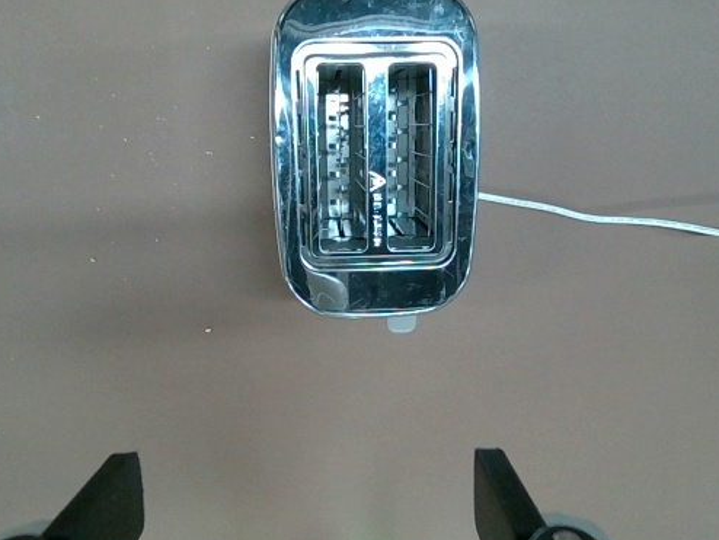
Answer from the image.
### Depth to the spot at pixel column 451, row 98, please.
40.7 cm.

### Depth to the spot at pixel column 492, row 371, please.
65.8 cm.

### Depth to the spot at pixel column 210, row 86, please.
56.3 cm.

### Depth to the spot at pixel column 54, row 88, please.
55.3 cm.

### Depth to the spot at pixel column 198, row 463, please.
66.2 cm.

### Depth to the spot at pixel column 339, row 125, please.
52.4 cm.

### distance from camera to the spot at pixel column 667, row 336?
66.1 cm.

